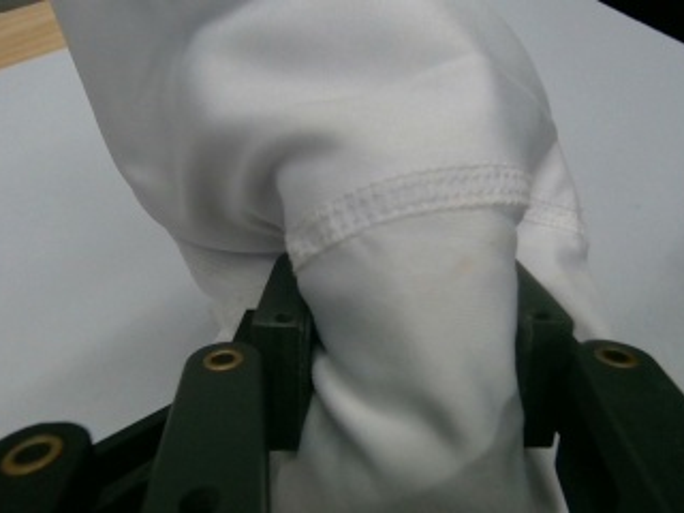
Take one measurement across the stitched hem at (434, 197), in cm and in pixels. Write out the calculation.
Real span: about 4.0 cm
Endpoints: (287, 239), (523, 173)
Span in the image = sqrt((523 - 287)^2 + (239 - 173)^2) = 245 px
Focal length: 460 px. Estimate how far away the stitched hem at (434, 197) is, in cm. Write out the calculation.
Distance = focal length * real span / span in the image = 460 * 4.0 / 245 = 7.5 cm
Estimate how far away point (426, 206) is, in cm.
6.7
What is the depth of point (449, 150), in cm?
6.9
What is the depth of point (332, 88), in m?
0.07
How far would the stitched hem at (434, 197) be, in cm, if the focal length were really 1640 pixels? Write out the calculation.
Distance = focal length * real span / span in the image = 1640 * 4.0 / 245 = 26.8 cm
